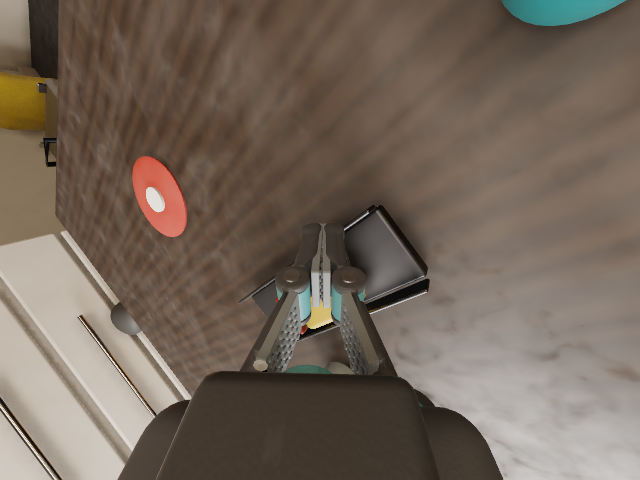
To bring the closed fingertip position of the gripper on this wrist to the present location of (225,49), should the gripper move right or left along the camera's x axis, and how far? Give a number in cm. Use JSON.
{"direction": "left", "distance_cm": 7.7}

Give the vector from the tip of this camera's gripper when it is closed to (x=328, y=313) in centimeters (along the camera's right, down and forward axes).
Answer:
(0.5, 4.8, 4.1)

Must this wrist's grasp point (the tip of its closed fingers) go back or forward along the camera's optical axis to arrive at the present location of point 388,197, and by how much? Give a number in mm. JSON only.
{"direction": "forward", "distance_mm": 34}

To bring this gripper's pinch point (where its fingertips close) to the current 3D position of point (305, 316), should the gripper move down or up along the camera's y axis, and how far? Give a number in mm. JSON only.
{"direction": "down", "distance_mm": 28}

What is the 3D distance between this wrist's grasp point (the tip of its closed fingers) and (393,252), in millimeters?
60

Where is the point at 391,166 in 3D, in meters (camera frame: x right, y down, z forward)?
(0.049, -0.050, 0.162)

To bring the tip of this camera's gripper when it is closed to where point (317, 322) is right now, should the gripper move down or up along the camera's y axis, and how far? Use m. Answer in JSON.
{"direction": "down", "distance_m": 0.058}

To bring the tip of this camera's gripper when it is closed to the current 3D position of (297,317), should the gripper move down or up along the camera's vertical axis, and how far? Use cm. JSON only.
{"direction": "down", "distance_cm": 2.4}

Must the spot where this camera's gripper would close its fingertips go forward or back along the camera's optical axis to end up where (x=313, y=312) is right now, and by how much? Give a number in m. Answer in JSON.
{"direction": "forward", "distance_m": 0.048}

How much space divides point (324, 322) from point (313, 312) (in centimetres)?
1.1

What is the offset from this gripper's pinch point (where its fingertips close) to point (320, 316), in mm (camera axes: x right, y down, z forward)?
(-1, 52, 46)

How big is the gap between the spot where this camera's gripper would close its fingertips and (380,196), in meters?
0.069

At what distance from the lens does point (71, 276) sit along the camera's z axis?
1.113 meters

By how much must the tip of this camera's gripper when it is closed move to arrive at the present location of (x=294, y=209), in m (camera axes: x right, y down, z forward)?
(-0.025, -0.035, 0.076)

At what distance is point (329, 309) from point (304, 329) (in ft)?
0.104

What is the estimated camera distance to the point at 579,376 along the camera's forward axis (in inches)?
6.05

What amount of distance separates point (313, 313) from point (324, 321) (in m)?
0.010

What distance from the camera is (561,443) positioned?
0.175 m

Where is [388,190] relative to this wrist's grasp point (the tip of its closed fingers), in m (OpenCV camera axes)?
(0.047, -0.043, 0.032)

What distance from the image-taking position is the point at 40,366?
36.49 inches
